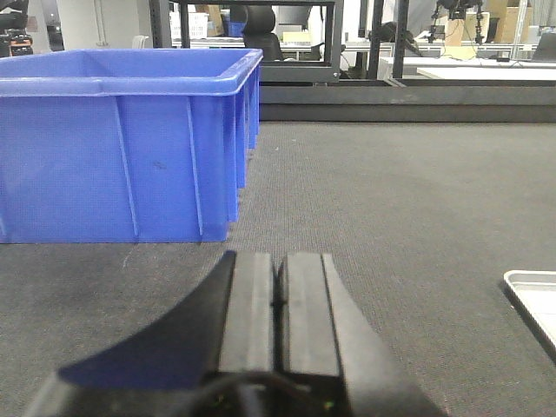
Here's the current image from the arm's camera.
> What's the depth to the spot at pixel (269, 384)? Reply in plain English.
Approximately 6.7 centimetres.
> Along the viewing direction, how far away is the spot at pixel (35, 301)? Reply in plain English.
34.9 centimetres from the camera.
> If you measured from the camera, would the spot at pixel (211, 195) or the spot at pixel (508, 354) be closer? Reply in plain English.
Pretty sure it's the spot at pixel (508, 354).
